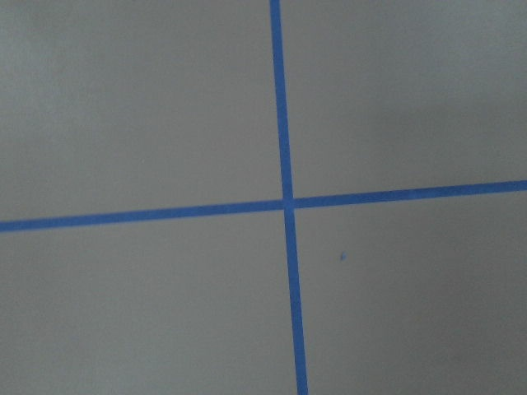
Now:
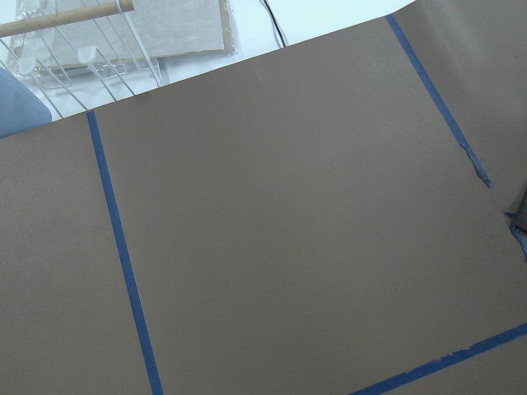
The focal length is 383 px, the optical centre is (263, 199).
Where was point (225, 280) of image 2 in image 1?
[349, 73]
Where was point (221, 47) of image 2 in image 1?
out of view
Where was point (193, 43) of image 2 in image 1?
out of view
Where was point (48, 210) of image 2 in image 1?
out of view
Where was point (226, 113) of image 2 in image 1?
out of view
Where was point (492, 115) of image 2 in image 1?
out of view
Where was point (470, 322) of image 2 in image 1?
out of view
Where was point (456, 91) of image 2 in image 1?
out of view
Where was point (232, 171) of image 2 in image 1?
out of view
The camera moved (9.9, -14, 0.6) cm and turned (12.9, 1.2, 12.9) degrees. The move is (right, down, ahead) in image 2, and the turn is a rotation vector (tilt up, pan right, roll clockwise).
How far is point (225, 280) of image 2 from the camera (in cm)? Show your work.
Same point in image 1: (349, 73)
Lens distortion: small
Corrected for the turn = (349, 73) rotated by (-12.9, -1.2, -12.9) degrees = (317, 149)
Shift in y = 149 − 280 = -131 px
Pixels from centre = 149 − 199 = -50 px
Depth = (focal length × move down − pixels from centre × move ahead) ÷ shift = (383 × (-14) − (-50) × 0.6) ÷ (-131) = (-5362 − (-30)) ÷ (-131) = -5332 ÷ (-131) = 40.7 cm
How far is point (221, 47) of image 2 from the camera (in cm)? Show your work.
Same point in image 1: out of view, so can't triangulate
Estimated depth ≈ 59.9 cm
